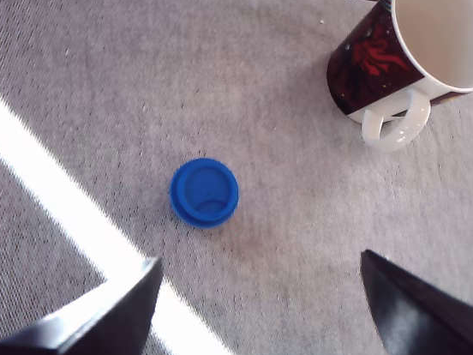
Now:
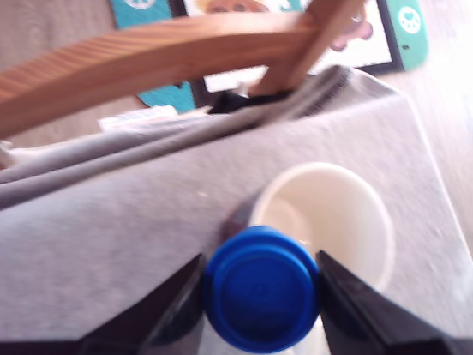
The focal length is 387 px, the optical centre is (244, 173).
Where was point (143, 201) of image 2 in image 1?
[275, 7]
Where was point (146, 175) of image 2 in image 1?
out of view
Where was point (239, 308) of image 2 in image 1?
moved
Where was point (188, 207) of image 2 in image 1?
[308, 26]
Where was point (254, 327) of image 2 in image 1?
moved
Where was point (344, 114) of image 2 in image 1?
hidden
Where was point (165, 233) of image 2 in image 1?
[287, 38]
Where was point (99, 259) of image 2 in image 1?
[234, 33]
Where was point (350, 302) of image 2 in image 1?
on the gripper
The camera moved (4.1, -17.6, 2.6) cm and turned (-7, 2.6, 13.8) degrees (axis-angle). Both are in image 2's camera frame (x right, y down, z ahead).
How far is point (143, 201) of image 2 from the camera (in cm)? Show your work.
Same point in image 1: (275, 7)
Lens distortion: small
With the camera's turn undone = (275, 7) rotated by (7, -2.6, -13.8) degrees = (210, -53)
Shift in y = -53 - 201 = -254 px
Pixels from centre = -53 - 173 = -226 px
Depth = (focal length * move down - pixels from centre * move ahead) / shift = (387 * (-17.6) - (-226) * 2.6) / (-254) = (-6811.2 - (-587.6)) / (-254) = -6223.6 / (-254) = 24.5 cm
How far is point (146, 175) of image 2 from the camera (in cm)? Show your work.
Same point in image 1: out of view, so can't triangulate
Estimated depth ~ 24.9 cm
